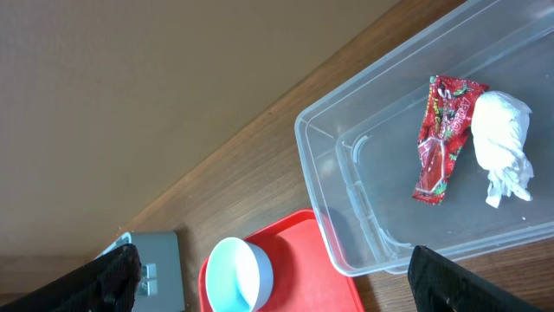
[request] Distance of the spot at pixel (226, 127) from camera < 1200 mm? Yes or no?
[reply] yes
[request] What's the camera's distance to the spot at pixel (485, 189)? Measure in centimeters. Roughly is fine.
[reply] approximately 28 cm
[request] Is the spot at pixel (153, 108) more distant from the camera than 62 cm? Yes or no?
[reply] no
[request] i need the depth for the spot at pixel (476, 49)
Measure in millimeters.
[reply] approximately 300 mm
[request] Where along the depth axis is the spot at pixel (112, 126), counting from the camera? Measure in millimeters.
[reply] approximately 469 mm
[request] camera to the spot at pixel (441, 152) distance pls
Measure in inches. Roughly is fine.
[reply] approximately 12 in
